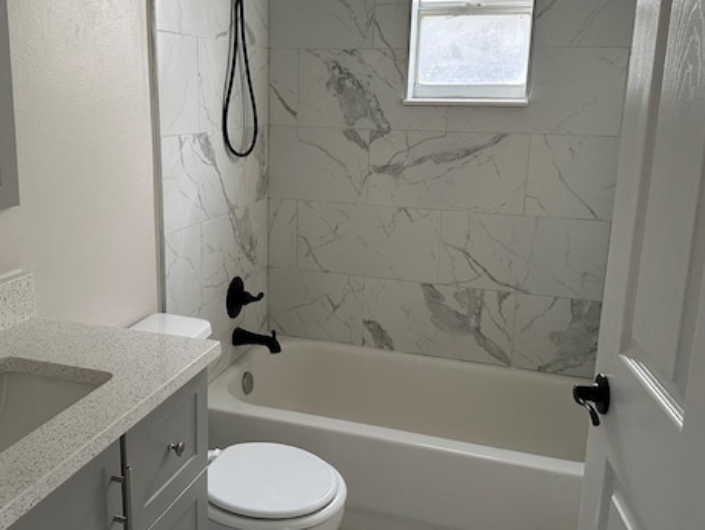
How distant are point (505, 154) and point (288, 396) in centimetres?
140

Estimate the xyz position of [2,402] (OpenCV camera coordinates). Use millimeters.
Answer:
(-739, 291, 1454)

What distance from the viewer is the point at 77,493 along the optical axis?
1.16 meters

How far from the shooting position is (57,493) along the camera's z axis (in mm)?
1111

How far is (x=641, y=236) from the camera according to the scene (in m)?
1.17

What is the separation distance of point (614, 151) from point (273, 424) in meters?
1.62

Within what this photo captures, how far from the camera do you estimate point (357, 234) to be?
304 centimetres

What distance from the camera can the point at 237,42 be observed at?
2.62 meters

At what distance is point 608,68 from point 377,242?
1124 mm

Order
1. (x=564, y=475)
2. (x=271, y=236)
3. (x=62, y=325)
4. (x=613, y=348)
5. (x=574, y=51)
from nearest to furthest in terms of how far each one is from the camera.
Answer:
(x=613, y=348), (x=62, y=325), (x=564, y=475), (x=574, y=51), (x=271, y=236)

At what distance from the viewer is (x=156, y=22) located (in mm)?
2044

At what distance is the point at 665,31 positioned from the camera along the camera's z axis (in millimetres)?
1069

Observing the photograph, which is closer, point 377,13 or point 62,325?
point 62,325

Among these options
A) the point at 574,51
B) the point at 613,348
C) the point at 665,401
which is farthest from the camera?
the point at 574,51

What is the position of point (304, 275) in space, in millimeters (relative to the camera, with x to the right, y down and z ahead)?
(-220, 44, 3147)

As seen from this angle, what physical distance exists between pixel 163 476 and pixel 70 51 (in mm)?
1055

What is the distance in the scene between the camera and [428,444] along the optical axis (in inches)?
91.5

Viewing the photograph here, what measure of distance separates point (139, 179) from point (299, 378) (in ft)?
4.55

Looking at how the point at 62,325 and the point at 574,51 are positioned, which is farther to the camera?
the point at 574,51

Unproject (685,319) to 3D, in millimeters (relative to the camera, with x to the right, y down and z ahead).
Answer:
(450, 73, 976)

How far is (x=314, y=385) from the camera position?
3.20 metres

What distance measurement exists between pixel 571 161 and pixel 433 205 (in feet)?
1.85

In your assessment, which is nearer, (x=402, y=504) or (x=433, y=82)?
(x=402, y=504)
